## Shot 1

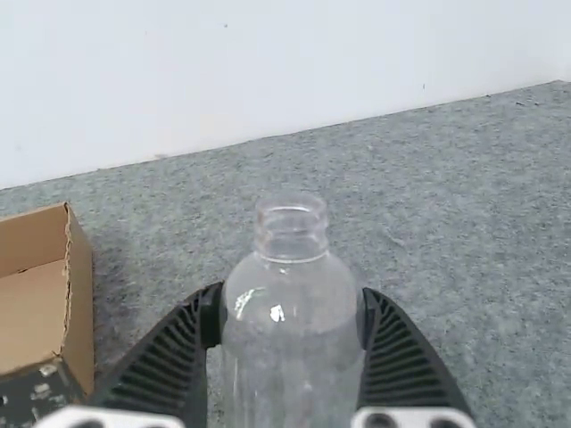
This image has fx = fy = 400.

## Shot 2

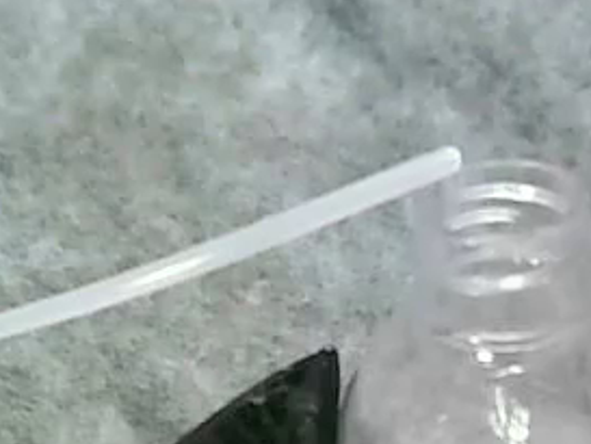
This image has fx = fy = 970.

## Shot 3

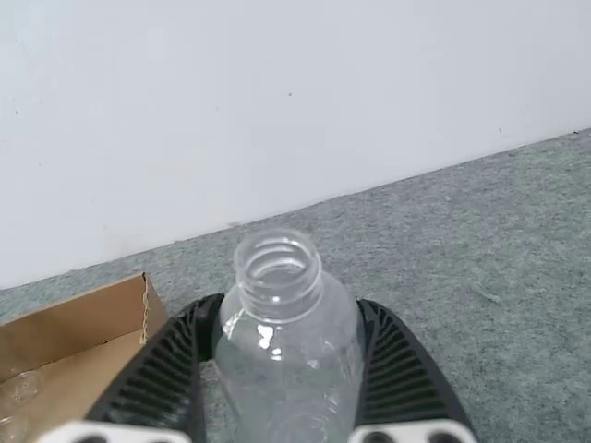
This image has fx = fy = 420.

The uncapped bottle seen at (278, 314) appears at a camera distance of 10.8 cm.
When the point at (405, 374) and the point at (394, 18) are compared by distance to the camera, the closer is the point at (405, 374).
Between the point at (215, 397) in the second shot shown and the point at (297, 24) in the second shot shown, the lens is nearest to the point at (297, 24) in the second shot shown.
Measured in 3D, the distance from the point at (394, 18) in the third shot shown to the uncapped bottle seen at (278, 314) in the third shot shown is 38.9 cm.
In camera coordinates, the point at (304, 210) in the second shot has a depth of 12.9 cm.
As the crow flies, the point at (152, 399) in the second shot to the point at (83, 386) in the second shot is 1.0 cm.
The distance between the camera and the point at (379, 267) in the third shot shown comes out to 36.8 cm.
